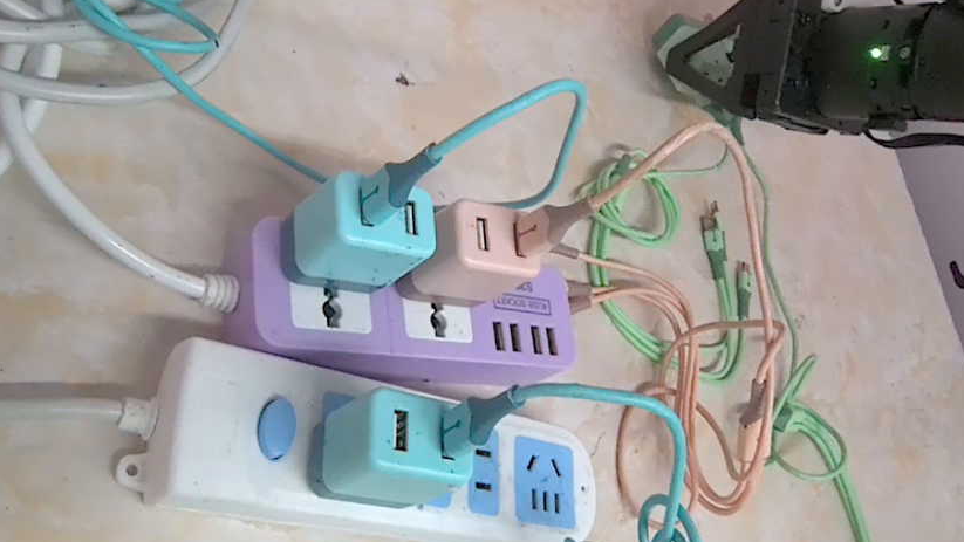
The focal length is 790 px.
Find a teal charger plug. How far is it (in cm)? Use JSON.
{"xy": [361, 228], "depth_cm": 26.3}
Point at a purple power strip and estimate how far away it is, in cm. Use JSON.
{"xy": [384, 335], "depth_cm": 31.0}
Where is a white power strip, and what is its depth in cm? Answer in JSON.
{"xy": [228, 452], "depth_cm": 26.1}
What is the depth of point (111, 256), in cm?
28.8
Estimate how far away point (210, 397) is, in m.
0.263
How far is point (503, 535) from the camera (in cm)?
31.7
